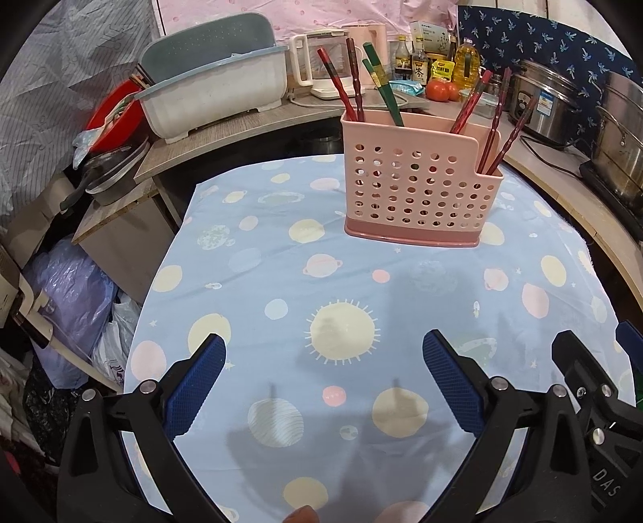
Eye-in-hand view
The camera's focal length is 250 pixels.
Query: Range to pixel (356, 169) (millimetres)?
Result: 248 mm
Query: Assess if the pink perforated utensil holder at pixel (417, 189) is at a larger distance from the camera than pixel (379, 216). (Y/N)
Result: N
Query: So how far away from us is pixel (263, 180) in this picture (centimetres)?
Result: 42.4 cm
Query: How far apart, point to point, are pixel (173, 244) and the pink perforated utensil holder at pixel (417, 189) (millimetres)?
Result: 353 mm
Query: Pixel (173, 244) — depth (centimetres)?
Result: 34.0 cm
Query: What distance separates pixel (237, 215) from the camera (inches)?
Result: 14.2 in
